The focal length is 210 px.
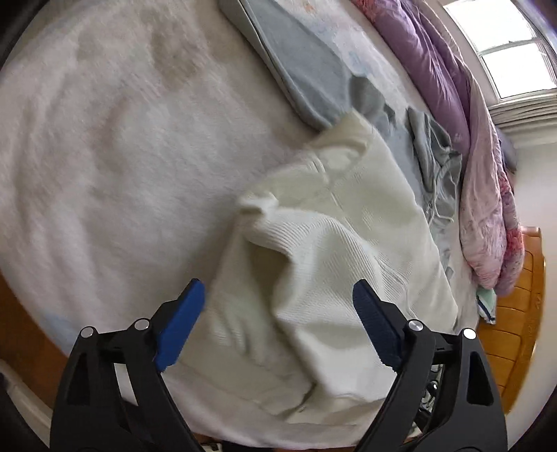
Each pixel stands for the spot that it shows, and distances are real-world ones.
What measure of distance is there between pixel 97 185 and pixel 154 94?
0.098 m

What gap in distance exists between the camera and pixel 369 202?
197 millimetres

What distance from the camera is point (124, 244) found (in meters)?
0.139

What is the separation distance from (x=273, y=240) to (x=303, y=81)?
19.7 centimetres

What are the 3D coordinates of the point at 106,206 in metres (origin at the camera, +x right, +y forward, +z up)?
(-0.139, 0.132, 0.014)

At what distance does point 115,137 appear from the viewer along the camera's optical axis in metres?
0.134

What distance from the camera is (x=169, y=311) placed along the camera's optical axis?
7.6cm

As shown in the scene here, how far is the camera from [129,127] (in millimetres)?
139

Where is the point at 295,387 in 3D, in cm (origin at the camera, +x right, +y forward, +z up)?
(2.1, 20.3, -20.0)

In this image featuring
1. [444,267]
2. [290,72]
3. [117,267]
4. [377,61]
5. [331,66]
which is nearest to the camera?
[117,267]

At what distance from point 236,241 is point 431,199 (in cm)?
41.7

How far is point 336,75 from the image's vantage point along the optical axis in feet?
0.793

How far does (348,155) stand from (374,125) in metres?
0.145

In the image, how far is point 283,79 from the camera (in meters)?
0.203

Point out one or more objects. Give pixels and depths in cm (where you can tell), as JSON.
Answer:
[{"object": "pale fleece blanket", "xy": [115, 167], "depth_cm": 13.5}, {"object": "bright window", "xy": [505, 52]}, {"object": "grey garment", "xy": [435, 156], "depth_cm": 37.8}, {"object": "large sweater", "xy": [334, 250], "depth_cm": 15.9}]

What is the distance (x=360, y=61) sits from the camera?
28.2 cm

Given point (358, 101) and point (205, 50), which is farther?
point (358, 101)

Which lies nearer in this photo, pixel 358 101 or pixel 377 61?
pixel 358 101
